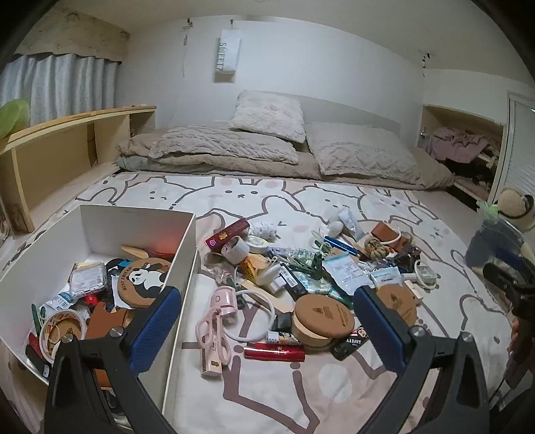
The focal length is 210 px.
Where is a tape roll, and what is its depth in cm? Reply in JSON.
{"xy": [234, 249], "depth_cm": 34.5}
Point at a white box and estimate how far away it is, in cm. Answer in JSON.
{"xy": [92, 231], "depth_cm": 30.9}
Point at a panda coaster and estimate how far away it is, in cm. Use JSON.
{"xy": [142, 279], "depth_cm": 24.7}
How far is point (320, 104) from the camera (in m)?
1.11
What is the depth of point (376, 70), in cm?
95.2
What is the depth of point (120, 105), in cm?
94.7
